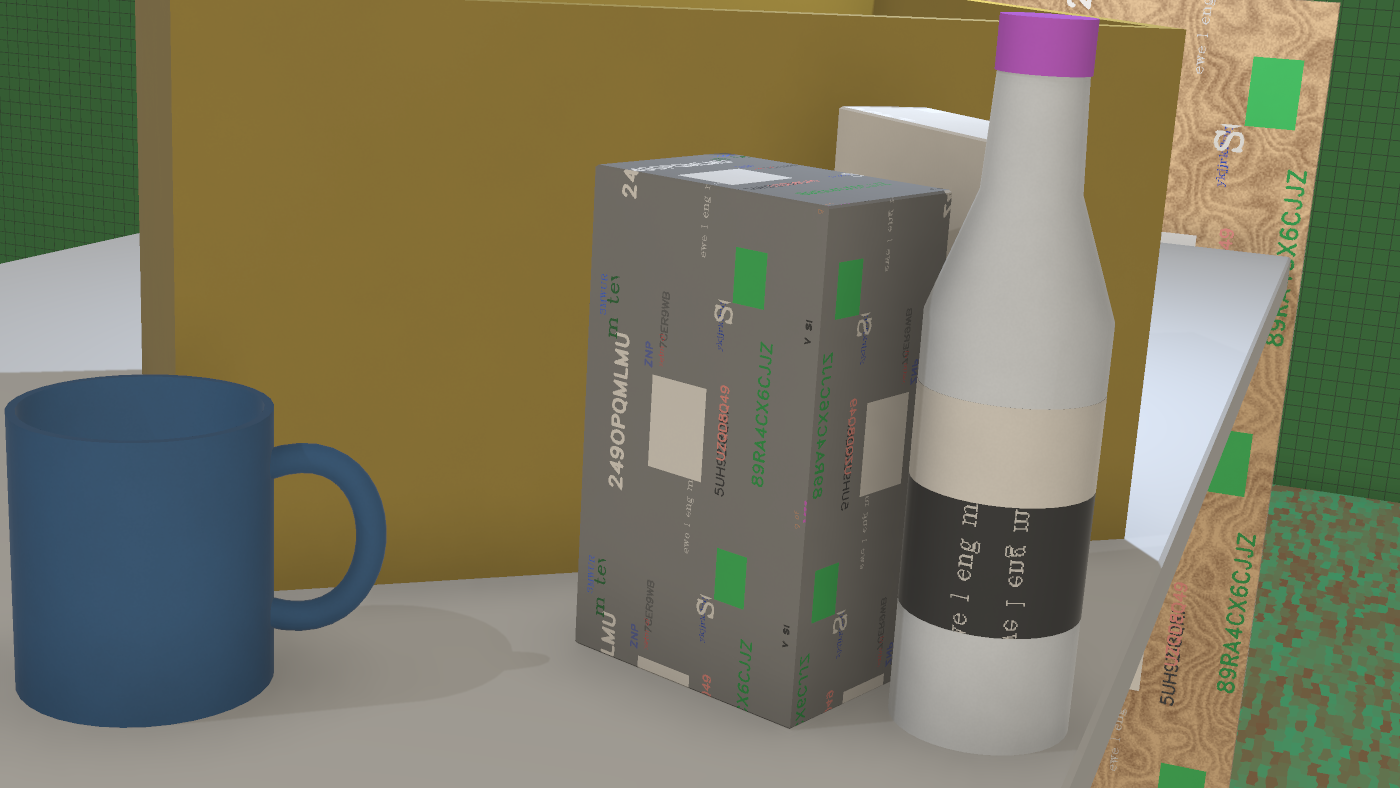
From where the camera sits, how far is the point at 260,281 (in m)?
0.665

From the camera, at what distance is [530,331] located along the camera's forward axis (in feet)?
2.304

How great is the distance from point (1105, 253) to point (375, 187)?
0.305m

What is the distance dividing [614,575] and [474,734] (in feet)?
0.276

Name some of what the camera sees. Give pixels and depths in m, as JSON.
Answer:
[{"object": "mug", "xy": [159, 546], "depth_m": 0.566}]

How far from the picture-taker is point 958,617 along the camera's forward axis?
58.6 cm

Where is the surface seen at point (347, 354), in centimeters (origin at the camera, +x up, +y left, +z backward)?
(1.5, 12.9, -68.2)

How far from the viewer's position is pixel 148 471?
0.559 metres

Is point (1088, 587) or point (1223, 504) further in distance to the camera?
point (1223, 504)

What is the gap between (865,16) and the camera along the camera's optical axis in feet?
2.338

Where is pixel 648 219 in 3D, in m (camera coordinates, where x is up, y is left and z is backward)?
(0.057, 0.017, -0.609)

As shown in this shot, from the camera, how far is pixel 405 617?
0.679 meters

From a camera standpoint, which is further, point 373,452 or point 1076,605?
point 373,452

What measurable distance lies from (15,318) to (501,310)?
515 millimetres

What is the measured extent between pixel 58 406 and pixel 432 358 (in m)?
0.138

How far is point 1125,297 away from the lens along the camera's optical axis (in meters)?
0.783

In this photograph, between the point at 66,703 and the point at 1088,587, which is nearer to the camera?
the point at 66,703

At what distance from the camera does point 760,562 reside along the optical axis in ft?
1.971
